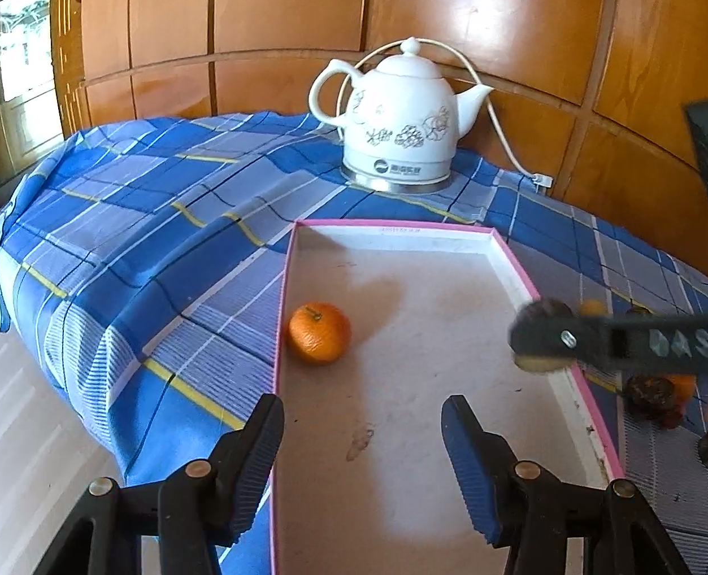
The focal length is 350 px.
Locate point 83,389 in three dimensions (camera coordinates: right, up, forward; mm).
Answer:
(-205, -72, 195)

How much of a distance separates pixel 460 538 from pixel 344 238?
25.1cm

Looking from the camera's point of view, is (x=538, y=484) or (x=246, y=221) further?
(x=246, y=221)

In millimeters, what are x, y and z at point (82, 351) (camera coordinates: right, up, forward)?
(-215, -46, 208)

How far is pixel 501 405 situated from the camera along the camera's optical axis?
202 millimetres

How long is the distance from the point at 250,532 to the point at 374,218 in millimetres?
313

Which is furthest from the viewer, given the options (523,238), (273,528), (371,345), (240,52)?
(240,52)

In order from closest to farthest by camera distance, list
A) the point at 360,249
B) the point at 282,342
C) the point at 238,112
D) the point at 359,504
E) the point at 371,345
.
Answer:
the point at 359,504 < the point at 282,342 < the point at 371,345 < the point at 360,249 < the point at 238,112

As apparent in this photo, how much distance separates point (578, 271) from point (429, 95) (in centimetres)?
26.8

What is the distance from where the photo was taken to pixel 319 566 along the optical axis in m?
0.126

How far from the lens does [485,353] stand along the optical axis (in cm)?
23.4

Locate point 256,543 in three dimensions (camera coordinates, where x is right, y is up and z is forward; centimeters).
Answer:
(-5.2, -13.1, 13.8)

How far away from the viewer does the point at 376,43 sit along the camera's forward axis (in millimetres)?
501

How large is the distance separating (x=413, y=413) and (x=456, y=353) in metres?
0.059

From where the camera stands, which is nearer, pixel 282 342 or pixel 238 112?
pixel 282 342

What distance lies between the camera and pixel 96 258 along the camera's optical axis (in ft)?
0.965

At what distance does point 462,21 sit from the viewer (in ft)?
1.361

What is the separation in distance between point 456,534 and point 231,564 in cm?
12.0

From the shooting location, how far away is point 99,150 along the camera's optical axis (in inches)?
21.90

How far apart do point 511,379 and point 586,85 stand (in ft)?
1.606

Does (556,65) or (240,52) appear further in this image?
(240,52)

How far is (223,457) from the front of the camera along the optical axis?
0.074m

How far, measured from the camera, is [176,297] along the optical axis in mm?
247
